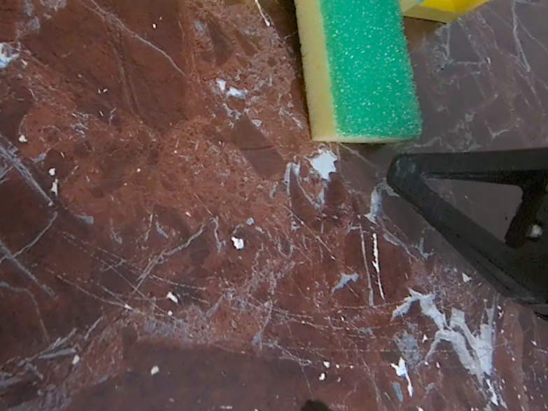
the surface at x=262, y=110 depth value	25 centimetres
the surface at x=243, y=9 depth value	26 centimetres
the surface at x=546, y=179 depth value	26 centimetres
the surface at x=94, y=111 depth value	18 centimetres
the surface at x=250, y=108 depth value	24 centimetres
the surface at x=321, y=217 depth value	26 centimetres
